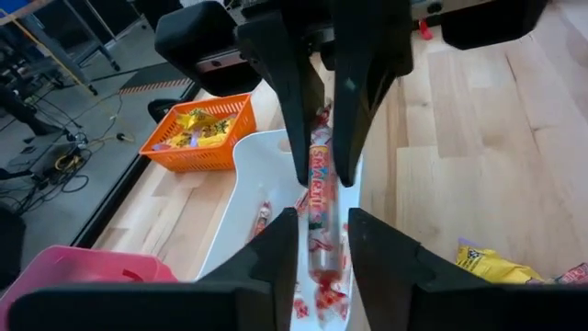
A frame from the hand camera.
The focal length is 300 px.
> Is it the spot at pixel <166, 72> or the spot at pixel <434, 248> that's farther from the camera?
spot at pixel <166, 72>
> Checking: how far is the spot at pixel <197, 220> from my camera right now, in metres? Leave out the unit.
0.377
> So how much further back is the spot at pixel <143, 55> than the spot at pixel <568, 28>, then, in metres? Leave out the unit.
3.466
> Determine whether the spot at pixel <558, 249> or the spot at pixel <57, 282> is closer to the camera.
spot at pixel <558, 249>
